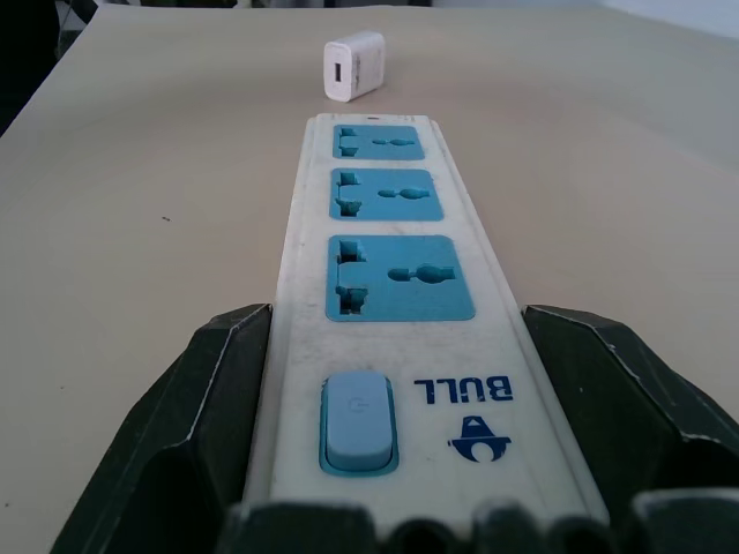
is the charger @ (353, 66) further away than 0.1 m from cam
True or false?
true
How far apart, point to point, are the charger @ (353, 66) and the strip @ (392, 289)?
0.232 m
i need the depth for the point at (234, 319)
0.084 m
Between the point at (234, 319) and the point at (606, 461), how far is it?
0.066 m
If I drew a straight line from the point at (229, 375) to the point at (366, 62), how long would it be?
0.276 m
Tell me the distance from the viewpoint to the point at (492, 301).
0.101 m
Do you think the point at (229, 375) or the strip @ (392, 289) is closer to the camera?
the point at (229, 375)
